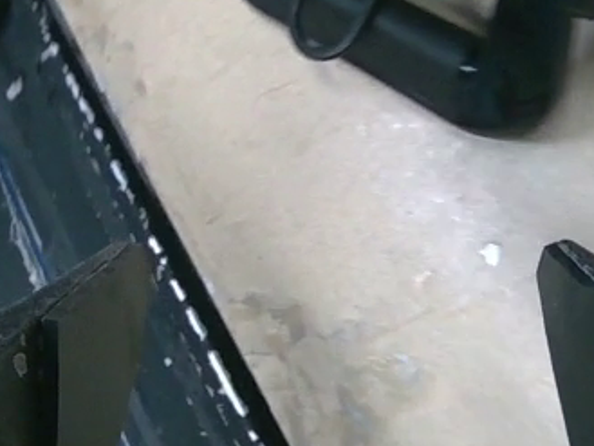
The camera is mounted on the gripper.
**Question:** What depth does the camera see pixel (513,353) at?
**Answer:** That's 21.1 centimeters.

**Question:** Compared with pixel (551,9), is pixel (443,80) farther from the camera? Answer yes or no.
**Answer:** Yes

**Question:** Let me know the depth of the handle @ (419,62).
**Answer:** Maybe 20.5 centimeters.

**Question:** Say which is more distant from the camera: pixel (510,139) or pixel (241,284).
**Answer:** I think pixel (241,284).

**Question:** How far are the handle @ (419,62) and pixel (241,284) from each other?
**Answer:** It's about 10.9 centimeters.

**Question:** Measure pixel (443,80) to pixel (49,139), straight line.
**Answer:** Around 19.9 centimeters, point to point.

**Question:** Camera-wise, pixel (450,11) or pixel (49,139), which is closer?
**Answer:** Pixel (450,11) is the nearer one.

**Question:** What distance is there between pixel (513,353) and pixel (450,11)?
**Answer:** Around 9.4 centimeters, point to point.

